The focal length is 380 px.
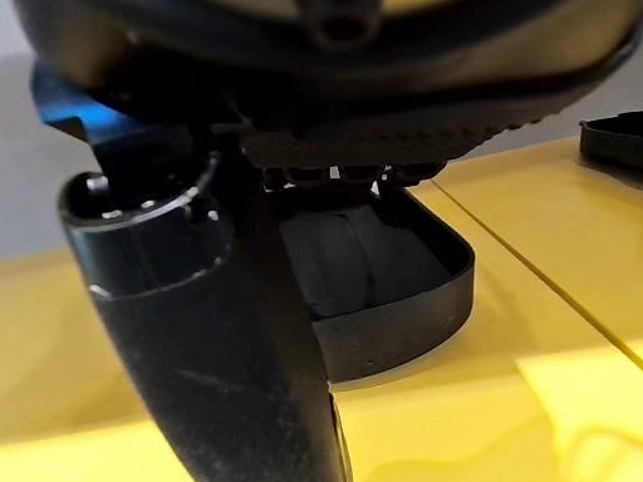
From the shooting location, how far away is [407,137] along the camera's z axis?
0.067 metres

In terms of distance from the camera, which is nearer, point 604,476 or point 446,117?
point 446,117

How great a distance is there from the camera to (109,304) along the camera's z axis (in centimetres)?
6.0

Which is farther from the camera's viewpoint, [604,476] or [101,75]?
[604,476]

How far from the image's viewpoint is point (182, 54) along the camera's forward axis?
49mm

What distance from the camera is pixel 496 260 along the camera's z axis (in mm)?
241

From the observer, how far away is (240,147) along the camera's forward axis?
0.064 meters

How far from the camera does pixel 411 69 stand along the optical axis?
51mm

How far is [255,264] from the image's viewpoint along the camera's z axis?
0.209ft

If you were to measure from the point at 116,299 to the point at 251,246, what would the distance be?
0.89 inches

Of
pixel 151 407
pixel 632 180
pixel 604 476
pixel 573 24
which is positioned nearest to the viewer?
pixel 573 24

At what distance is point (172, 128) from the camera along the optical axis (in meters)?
0.058

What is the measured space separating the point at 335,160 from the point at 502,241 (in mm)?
226

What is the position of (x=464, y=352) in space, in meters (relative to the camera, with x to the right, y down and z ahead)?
(0.066, 0.052, 0.173)

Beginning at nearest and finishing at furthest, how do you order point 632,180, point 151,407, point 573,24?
point 573,24 < point 151,407 < point 632,180

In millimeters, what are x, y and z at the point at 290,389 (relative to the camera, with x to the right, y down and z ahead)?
(-6, 28, 70)

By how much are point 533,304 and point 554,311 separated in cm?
1.1

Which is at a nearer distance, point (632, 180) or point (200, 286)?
point (200, 286)

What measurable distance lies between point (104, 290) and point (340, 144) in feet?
0.150

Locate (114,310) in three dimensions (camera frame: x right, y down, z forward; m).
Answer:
(-0.033, 0.011, 0.061)

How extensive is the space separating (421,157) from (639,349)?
15.3 centimetres

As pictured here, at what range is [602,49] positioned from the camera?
0.165ft
